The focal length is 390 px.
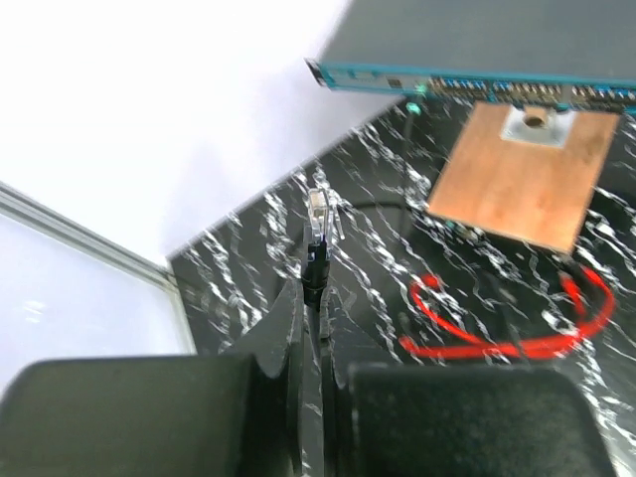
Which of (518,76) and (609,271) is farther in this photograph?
(609,271)

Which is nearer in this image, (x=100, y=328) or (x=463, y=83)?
(x=463, y=83)

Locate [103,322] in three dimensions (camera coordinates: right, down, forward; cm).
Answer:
(-35.3, 13.2, 62.9)

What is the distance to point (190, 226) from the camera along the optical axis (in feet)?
2.698

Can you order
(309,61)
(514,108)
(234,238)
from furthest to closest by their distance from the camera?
1. (234,238)
2. (514,108)
3. (309,61)

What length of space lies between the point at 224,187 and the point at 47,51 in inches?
14.17

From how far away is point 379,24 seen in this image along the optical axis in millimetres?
468

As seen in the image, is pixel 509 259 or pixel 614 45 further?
pixel 509 259

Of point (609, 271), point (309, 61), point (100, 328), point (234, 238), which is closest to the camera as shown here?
point (309, 61)

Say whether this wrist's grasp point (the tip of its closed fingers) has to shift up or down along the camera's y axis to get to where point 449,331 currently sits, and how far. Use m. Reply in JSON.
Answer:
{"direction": "down", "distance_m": 0.115}

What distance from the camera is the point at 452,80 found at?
1.323 ft

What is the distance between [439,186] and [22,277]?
0.658m

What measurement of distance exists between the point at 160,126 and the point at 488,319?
0.596 meters

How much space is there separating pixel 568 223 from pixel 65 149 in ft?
2.526

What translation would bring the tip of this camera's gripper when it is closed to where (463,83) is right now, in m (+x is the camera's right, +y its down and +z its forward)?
(0.151, -0.183, 0.250)

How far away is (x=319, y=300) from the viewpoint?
5.33 inches

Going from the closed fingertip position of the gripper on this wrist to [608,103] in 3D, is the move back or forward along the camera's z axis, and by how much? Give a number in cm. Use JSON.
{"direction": "forward", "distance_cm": 19.0}

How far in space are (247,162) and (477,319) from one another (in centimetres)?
50.3

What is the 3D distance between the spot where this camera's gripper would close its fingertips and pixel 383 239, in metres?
0.549

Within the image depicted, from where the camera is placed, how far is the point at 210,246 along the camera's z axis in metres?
0.830

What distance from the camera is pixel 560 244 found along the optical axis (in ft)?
1.847

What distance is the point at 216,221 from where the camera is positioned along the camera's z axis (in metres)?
0.845

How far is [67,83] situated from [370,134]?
1.738 feet

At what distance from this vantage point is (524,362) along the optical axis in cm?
52.5

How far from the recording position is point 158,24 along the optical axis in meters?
0.523

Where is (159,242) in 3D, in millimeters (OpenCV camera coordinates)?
(-338, 2, 816)

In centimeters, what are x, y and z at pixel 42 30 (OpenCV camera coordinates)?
(-34.2, -26.1, 47.3)
